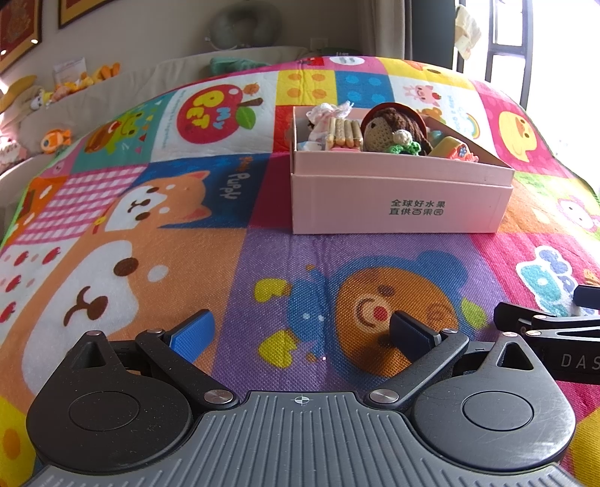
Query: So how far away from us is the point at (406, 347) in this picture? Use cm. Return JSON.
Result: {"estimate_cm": 11.6}
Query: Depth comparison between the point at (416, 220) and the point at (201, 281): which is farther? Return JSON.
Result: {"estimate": "point at (416, 220)"}
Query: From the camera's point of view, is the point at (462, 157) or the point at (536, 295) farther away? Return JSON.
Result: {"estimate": "point at (462, 157)"}
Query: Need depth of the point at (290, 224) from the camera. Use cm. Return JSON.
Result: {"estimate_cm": 23.7}
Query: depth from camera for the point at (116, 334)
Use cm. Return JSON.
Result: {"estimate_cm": 14.3}
